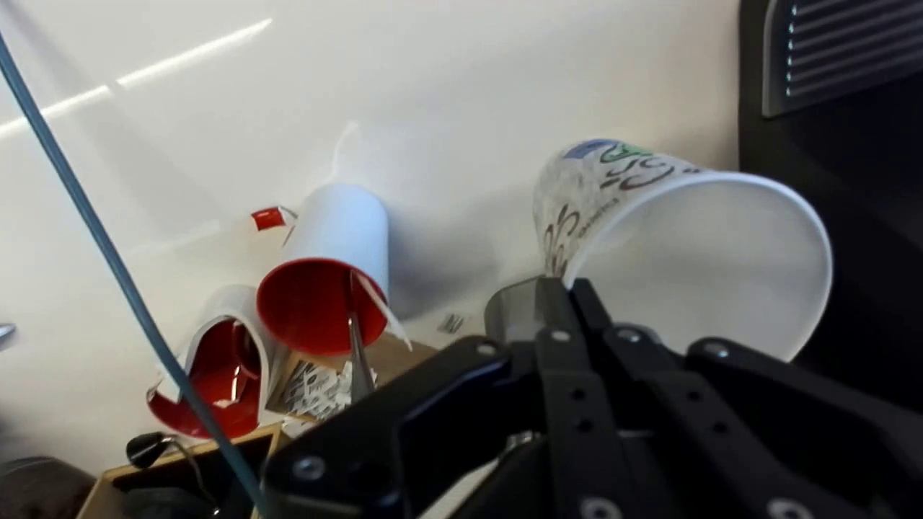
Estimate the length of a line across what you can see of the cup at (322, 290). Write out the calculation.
Actual size ≈ 13.3 cm
Endpoints: (322, 187), (322, 355)
Apparent size = 355 − 187 = 168 px
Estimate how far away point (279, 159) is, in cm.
41.6
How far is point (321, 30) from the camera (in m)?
0.36
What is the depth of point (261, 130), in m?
0.40
